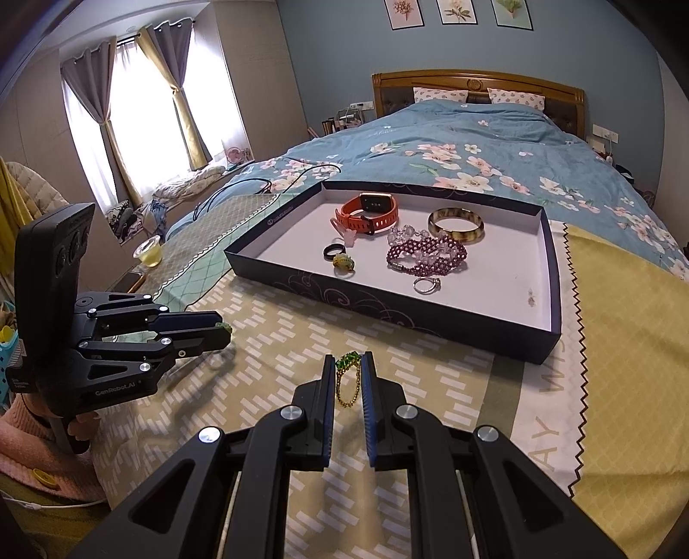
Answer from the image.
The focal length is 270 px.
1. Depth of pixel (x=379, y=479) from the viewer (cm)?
Around 11.2 cm.
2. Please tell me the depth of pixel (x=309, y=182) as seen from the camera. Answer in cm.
Around 79.1 cm.
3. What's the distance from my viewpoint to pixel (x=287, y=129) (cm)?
Around 234.0 cm.
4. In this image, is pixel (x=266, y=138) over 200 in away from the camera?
No.
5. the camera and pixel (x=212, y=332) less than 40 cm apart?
Yes.
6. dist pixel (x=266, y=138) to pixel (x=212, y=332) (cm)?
Around 266.2 cm.
